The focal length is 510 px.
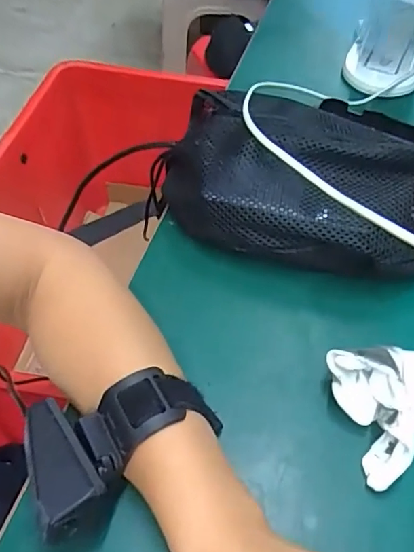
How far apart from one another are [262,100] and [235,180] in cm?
9.2

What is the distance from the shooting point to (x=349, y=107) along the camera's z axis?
18.48 inches

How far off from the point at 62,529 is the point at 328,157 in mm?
280

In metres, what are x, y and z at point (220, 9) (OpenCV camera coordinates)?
(0.035, -0.631, 1.196)

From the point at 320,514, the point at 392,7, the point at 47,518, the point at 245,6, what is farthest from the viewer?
the point at 245,6

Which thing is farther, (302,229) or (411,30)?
(411,30)

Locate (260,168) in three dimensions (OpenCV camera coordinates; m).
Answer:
(0.039, -0.077, 0.361)

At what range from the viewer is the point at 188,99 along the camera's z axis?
0.841 meters

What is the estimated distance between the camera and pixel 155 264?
409mm

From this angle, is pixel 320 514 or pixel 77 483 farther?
pixel 320 514

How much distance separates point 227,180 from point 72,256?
119 mm

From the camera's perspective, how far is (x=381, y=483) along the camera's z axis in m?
0.287

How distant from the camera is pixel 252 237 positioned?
1.197 ft

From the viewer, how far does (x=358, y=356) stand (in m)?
0.308

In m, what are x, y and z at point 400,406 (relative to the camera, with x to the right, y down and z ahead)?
(0.110, 0.074, 0.286)

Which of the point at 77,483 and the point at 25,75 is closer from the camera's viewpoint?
the point at 77,483

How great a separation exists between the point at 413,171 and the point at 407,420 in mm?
182

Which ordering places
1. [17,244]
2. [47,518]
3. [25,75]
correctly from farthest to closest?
1. [25,75]
2. [17,244]
3. [47,518]

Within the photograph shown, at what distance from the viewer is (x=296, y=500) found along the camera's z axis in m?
0.296

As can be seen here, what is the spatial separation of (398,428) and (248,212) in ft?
0.558

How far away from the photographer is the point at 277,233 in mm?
358

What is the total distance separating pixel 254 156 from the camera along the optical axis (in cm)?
36.6
